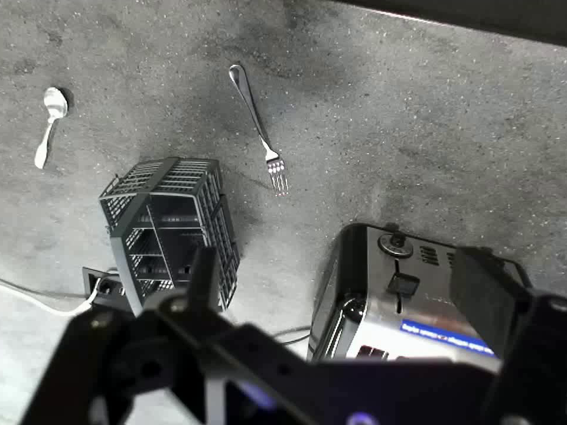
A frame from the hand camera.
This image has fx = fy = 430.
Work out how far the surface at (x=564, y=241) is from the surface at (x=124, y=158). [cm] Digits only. 68.3
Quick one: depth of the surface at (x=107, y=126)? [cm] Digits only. 66.8
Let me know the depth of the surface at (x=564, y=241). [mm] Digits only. 664
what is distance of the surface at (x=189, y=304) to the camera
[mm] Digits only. 114
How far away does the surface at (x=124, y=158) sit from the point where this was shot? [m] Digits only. 0.697
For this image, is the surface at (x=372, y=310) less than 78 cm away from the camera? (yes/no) yes
